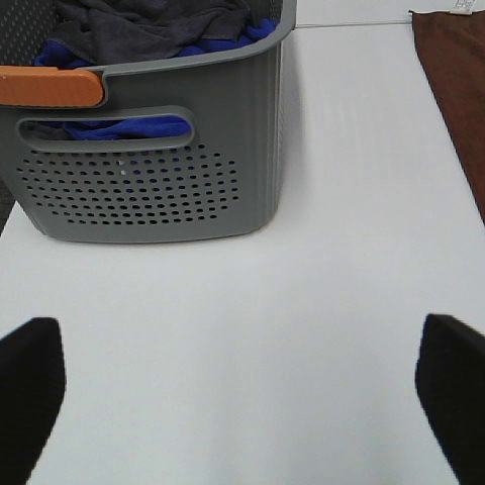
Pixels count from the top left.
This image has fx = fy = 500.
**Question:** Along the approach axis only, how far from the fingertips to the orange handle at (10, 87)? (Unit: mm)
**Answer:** 219 mm

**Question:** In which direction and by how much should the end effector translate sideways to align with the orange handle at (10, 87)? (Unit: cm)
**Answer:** 13.8 cm left

